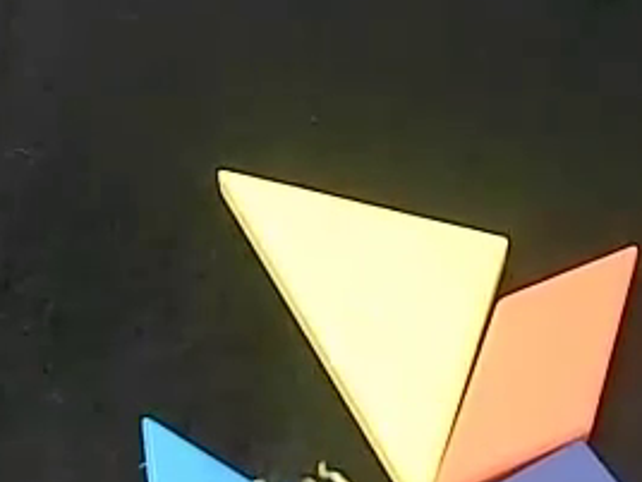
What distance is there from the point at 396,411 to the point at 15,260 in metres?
0.09

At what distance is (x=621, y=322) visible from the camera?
23.0cm

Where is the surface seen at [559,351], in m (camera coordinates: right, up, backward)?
(0.049, -0.023, -0.221)

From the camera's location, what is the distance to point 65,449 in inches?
8.55

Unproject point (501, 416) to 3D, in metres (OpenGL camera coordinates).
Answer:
(0.036, -0.034, -0.213)

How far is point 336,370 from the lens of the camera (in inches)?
8.79

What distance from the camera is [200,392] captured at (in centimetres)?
22.4

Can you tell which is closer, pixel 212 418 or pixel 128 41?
pixel 212 418

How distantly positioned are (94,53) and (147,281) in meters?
0.07

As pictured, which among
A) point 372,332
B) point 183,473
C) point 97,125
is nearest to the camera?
point 183,473

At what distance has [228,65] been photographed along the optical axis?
0.921 ft

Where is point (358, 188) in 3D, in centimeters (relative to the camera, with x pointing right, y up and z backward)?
(0.9, 1.2, -25.5)

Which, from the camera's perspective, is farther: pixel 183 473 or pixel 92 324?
pixel 92 324

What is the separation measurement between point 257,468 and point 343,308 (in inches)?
1.57

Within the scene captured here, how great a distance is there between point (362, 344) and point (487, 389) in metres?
0.03

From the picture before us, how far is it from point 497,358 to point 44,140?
123 millimetres

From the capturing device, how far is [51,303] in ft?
0.78

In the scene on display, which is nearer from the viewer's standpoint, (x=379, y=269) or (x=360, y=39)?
(x=379, y=269)

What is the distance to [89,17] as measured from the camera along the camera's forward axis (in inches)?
11.55

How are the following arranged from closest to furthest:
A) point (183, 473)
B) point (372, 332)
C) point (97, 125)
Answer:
point (183, 473) < point (372, 332) < point (97, 125)

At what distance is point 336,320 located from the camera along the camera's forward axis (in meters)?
0.23

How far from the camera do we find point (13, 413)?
0.22 metres

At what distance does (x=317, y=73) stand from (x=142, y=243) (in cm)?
6.5
